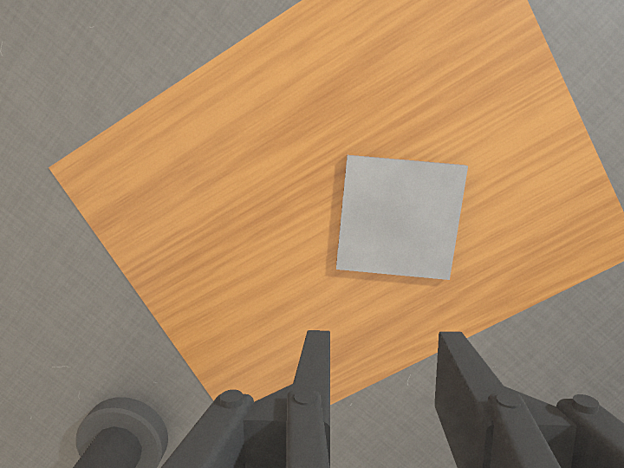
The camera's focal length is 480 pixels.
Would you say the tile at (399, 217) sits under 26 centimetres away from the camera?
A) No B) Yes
A
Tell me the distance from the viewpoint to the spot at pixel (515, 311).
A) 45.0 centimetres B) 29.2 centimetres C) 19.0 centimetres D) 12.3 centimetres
A
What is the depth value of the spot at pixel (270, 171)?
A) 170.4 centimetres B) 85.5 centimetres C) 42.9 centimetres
C
